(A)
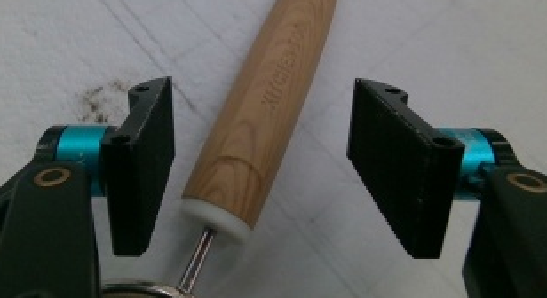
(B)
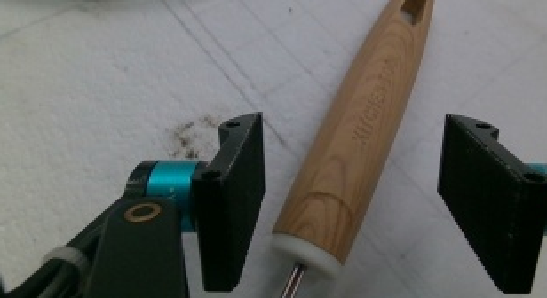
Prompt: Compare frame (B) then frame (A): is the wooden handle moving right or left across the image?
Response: left

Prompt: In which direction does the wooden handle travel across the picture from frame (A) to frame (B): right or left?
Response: right

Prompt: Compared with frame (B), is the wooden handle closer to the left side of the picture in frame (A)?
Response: yes

